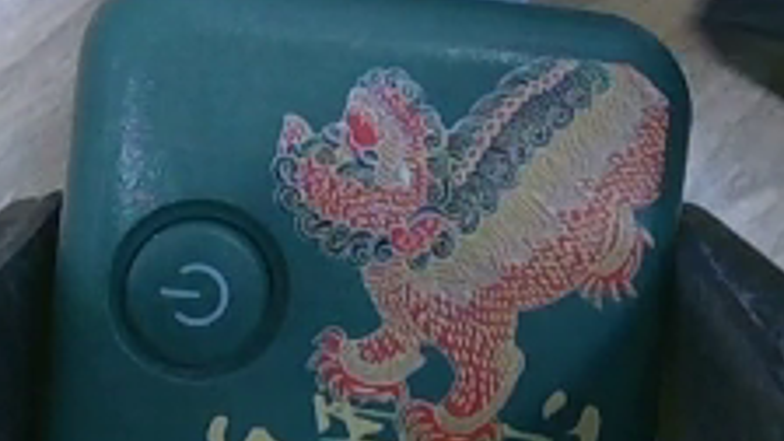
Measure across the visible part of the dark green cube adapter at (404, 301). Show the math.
Physical size ≈ 5.4 cm
Edge pixels: (57, 263), (656, 330)
Size in pixels = √((656 - 57)² + (330 - 263)²) = 603 px
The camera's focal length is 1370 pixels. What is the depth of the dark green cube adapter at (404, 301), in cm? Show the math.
Distance = focal length · physical size / size in pixels = 1370 · 5.4 / 603 = 12.3 cm
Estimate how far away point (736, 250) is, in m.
0.126
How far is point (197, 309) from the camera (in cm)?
12.0
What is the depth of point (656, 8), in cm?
21.7
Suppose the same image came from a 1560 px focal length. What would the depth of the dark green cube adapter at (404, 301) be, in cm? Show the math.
Distance = focal length · physical size / size in pixels = 1560 · 5.4 / 603 = 14.0 cm
